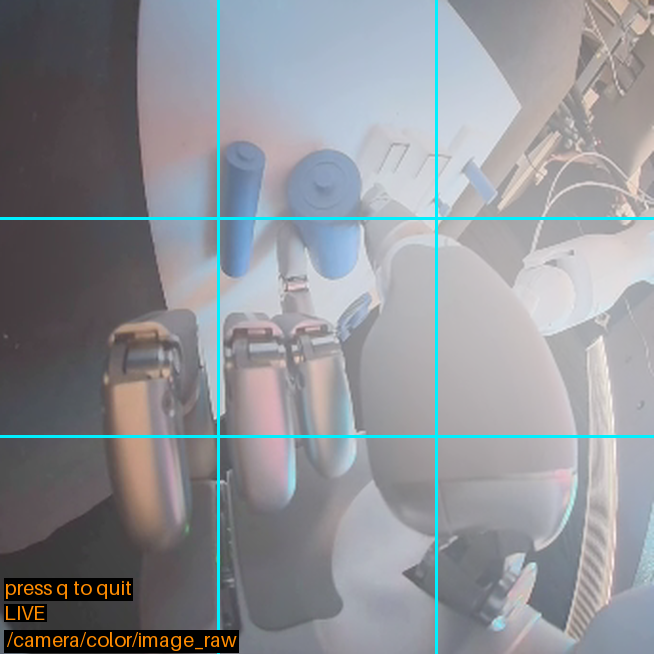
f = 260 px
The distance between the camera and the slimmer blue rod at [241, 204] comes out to 8.4 centimetres.
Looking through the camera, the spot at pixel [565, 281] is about 25.6 centimetres away.
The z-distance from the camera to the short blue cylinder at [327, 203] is 11.1 centimetres.
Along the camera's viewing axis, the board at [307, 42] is 6.4 centimetres out.
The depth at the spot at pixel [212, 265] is 11.8 centimetres.
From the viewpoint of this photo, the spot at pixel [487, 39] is 10.1 centimetres away.
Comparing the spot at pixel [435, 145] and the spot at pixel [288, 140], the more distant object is the spot at pixel [435, 145].
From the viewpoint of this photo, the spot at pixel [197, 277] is 11.6 centimetres away.
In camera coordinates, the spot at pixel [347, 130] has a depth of 10.7 centimetres.
